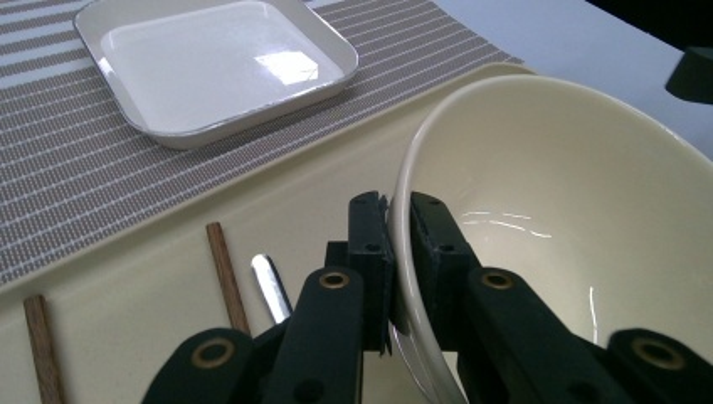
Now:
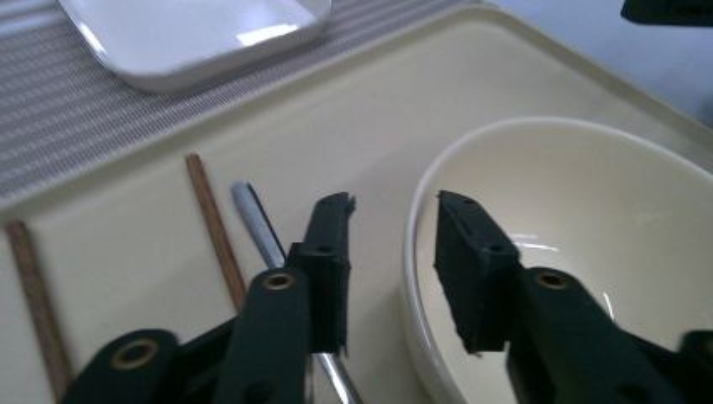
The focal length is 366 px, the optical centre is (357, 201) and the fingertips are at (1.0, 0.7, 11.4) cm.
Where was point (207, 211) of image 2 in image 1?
[226, 288]
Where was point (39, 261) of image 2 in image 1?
[55, 341]
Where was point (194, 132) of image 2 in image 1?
[216, 198]
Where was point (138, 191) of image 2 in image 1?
[158, 261]
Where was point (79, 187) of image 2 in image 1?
[100, 258]
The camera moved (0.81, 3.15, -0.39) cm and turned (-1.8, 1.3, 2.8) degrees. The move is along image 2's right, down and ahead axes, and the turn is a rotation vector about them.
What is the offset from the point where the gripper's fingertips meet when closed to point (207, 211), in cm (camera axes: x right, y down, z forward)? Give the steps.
Match in image 1: (226, 288)
Lens distortion: small
With the camera's turn undone = (226, 288) rotated by (1.8, -1.3, -2.8) degrees = (222, 283)
Parallax in y = 283 - 211 = 72 px
Pixels from centre = 283 - 201 = 82 px
Depth = (focal length × move down - pixels from centre × move ahead) / parallax = (366 × 3.15 - 82 × (-0.39)) / 72 = (1152.9 - (-31.98)) / 72 = 1184.88 / 72 = 16.5 cm
Right of the camera = (x - centre x) × depth / focal length = (207 - 357) × 16.5 / 366 = -6.8 cm
Down from the camera = (y - centre y) × depth / focal length = (211 - 201) × 16.5 / 366 = 0.5 cm
From the fingertips = (right, down, depth) - fingertips = (-6.8, 0.5, 16.5) - (1.0, 0.7, 11.4) = (-7.8, -0.2, 5.1) cm
If I closed now, would that point be between the fingertips? no
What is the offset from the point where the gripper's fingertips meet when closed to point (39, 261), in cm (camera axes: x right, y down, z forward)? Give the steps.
Match in image 1: (55, 341)
Lens distortion: small
With the camera's turn undone = (55, 341) rotated by (1.8, -1.3, -2.8) degrees = (52, 345)
Parallax in y = 345 - 261 = 84 px
Pixels from centre = 345 - 201 = 144 px
Depth = (focal length × move down - pixels from centre × move ahead) / parallax = (366 × 3.15 - 144 × (-0.39)) / 84 = (1152.9 - (-56.16)) / 84 = 1209.06 / 84 = 14.4 cm
Right of the camera ≈ -12.7 cm
Down from the camera ≈ 2.4 cm
From the fingertips = (right, down, depth) - fingertips = (-12.7, 2.4, 14.4) - (1.0, 0.7, 11.4) = (-13.7, 1.7, 3.0) cm
If I closed now, would that point be between the fingertips? no
